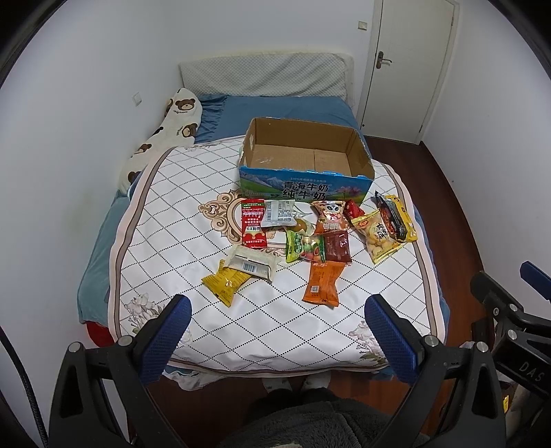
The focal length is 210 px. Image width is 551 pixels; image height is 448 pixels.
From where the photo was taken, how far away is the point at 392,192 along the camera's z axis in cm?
60.4

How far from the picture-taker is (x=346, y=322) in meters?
0.476

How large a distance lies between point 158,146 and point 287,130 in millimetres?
935

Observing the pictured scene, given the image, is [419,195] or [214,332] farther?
[419,195]

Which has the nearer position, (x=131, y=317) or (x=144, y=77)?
(x=131, y=317)

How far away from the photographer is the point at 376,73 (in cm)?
134.5

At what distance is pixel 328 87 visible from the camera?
1483mm

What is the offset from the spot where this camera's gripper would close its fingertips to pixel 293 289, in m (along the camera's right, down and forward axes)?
(0.045, 0.106, 0.385)

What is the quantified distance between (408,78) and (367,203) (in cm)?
182.7

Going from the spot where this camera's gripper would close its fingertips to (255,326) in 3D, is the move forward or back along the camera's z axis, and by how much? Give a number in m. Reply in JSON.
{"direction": "forward", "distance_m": 0.327}

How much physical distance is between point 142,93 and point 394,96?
216.6cm

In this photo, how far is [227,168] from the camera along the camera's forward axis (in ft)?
2.051

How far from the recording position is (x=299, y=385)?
107.3cm

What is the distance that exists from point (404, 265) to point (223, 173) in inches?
24.36

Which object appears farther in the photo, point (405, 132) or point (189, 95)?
point (405, 132)

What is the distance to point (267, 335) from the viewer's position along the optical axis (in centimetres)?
45.0

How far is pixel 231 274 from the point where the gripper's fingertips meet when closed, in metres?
0.395

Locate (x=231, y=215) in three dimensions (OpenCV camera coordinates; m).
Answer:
(-0.123, -0.048, 0.583)

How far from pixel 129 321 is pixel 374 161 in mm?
905

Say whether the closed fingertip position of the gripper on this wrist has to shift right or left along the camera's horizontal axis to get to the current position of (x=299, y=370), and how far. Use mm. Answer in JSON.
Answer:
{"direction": "right", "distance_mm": 58}

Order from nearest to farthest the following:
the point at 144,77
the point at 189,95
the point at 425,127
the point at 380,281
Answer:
the point at 380,281, the point at 144,77, the point at 189,95, the point at 425,127

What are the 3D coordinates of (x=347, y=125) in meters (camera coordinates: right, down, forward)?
(0.509, -0.763, 1.304)

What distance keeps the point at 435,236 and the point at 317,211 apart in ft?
4.570

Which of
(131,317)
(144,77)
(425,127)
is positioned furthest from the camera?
(425,127)

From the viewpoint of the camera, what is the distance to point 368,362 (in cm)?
43.6

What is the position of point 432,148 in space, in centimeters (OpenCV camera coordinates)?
(174.5, -93.9, 173.7)

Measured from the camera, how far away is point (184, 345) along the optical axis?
0.418 metres
